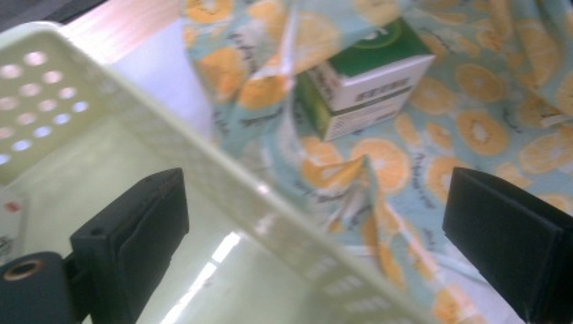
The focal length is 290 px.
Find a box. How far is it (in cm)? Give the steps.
Location: (368, 81)
Edges: (309, 118), (425, 48)
Apparent size = sqrt((425 - 309)^2 + (118 - 48)^2) = 135 px
Physical size ≈ 9.9 cm
Distance from the camera = focal length * physical size / apparent size = 290 * 9.9 / 135 = 21.3 cm
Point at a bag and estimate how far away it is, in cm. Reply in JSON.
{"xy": [473, 127], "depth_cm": 27.0}
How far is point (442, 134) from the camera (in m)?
0.264
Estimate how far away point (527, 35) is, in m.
0.207
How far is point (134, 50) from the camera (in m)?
0.278
